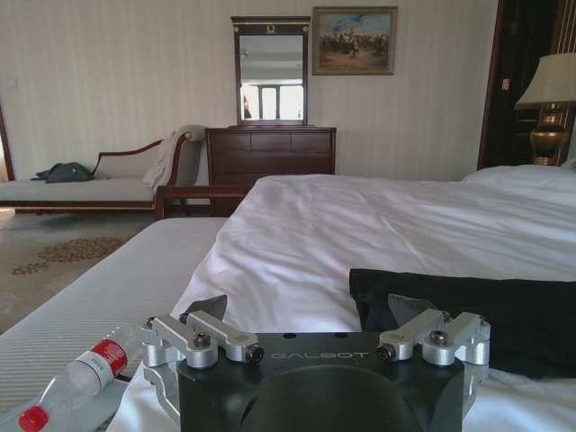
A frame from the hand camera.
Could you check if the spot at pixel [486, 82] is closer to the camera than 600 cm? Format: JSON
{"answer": true}
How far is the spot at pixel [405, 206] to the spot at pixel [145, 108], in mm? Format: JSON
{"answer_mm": 3208}
